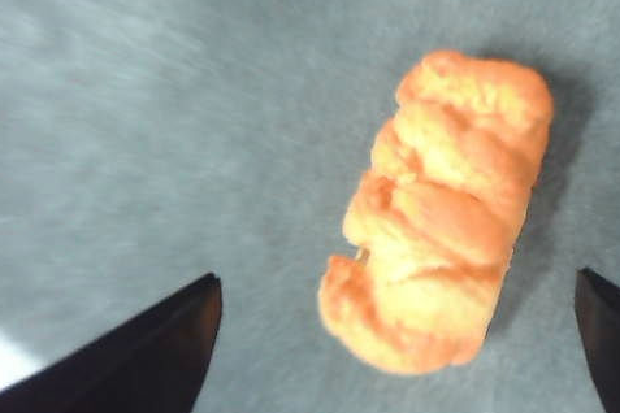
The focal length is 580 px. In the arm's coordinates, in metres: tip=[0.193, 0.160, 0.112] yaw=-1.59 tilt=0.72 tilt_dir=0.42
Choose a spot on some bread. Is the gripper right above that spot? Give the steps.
Bread: pixel (441, 211)
Where the gripper would land: (471, 298)
Gap right in the image ≈ -0.009 m
Gap up in the image ≈ 0.027 m
Image right, in the arm's axes = (cos(yaw), sin(yaw)) = (cos(-1.59), sin(-1.59)) = (-0.019, -1.000)
Image up, in the arm's axes = (-sin(yaw), cos(yaw)) = (1.000, -0.019)
Move = gap right * image right + gap up * image up = -0.009 * (-0.019, -1.000) + 0.027 * (1.000, -0.019) = (0.027, 0.008) m
New position = tip + move = (0.193, 0.160) + (0.027, 0.008) = (0.220, 0.168) m
Length of the move = sqrt(0.027^2 + 0.008^2) = 0.028 m
Lined up (within 0.02 m)? 0.028 >= 0.02, so no
